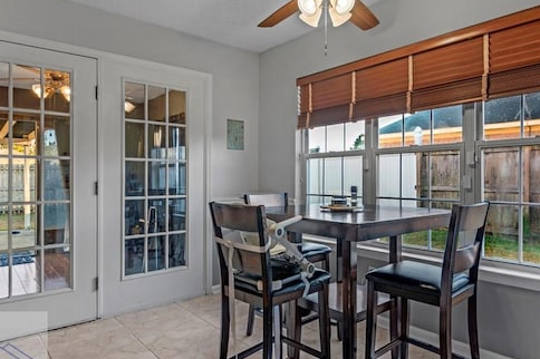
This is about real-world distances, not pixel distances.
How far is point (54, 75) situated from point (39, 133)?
452 millimetres

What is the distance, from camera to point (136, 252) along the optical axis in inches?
136

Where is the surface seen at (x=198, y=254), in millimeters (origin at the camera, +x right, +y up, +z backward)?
(-673, -714, -3782)

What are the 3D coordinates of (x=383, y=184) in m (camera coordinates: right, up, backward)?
(0.90, -0.04, -3.03)

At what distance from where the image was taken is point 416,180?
2791mm

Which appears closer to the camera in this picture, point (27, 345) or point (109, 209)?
point (27, 345)

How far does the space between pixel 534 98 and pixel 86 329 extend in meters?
3.43

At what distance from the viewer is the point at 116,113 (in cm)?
334

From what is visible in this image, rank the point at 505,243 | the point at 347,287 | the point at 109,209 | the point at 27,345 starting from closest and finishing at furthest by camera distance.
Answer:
1. the point at 347,287
2. the point at 505,243
3. the point at 27,345
4. the point at 109,209

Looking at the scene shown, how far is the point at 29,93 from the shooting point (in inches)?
118

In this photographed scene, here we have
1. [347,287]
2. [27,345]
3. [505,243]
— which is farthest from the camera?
[27,345]

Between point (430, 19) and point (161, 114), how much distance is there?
2.35 meters

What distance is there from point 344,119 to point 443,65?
3.06 feet

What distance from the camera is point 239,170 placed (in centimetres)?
407

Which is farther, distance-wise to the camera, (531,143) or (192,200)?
(192,200)

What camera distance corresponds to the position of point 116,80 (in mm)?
3324

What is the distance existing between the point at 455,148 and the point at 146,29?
2721 millimetres

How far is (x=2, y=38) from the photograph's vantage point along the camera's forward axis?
285 centimetres

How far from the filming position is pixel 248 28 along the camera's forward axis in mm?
3506

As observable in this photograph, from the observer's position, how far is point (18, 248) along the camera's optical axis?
296 centimetres

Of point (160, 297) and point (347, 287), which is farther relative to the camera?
point (160, 297)

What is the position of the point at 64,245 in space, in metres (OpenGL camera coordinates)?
(-1.56, -0.50, -3.13)

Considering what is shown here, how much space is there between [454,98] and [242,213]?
5.26 ft
